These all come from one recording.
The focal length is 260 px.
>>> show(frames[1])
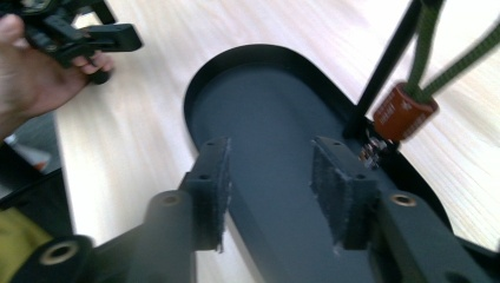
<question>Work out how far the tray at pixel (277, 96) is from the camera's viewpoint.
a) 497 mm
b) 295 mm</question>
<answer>b</answer>
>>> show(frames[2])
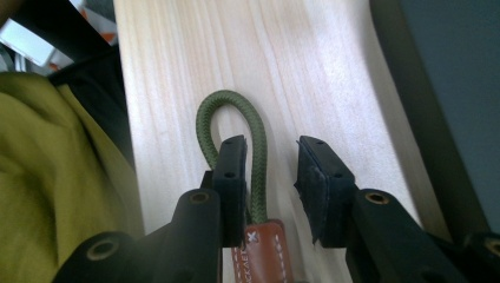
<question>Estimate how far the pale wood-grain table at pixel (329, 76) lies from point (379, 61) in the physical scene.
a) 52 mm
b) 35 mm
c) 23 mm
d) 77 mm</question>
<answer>c</answer>
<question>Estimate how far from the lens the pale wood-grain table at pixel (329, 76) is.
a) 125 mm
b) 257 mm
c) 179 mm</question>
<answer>a</answer>
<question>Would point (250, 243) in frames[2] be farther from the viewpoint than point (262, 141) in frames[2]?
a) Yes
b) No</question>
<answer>b</answer>
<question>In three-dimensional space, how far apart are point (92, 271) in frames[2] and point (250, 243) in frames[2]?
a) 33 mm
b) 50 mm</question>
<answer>b</answer>
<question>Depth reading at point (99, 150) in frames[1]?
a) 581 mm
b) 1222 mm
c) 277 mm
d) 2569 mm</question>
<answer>c</answer>
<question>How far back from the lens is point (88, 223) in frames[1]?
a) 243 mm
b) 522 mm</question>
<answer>a</answer>
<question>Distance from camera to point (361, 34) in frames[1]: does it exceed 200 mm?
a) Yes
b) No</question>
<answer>a</answer>
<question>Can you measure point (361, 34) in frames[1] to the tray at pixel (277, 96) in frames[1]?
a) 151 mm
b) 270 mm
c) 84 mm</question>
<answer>a</answer>
